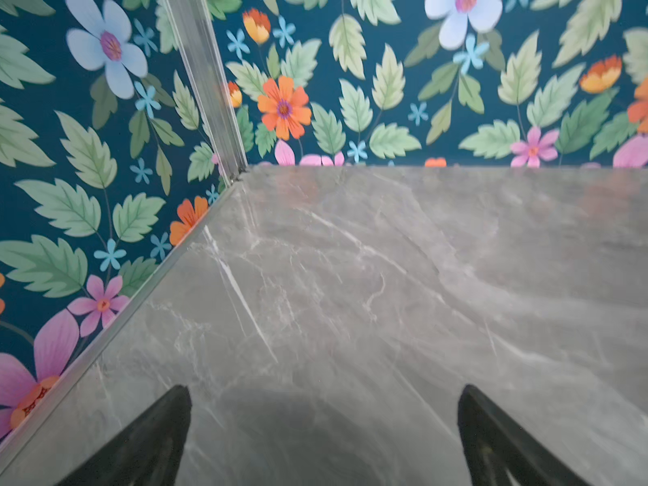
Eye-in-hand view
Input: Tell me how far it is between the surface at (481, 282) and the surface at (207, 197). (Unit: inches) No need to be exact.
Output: 14 inches.
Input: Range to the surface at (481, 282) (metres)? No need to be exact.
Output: 0.24 metres.
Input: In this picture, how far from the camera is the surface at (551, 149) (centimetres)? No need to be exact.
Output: 38 centimetres.
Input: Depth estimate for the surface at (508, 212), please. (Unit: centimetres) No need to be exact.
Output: 31 centimetres.
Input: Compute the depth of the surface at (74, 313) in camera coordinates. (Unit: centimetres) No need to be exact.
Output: 25 centimetres.
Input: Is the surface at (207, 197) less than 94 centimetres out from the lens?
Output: Yes.
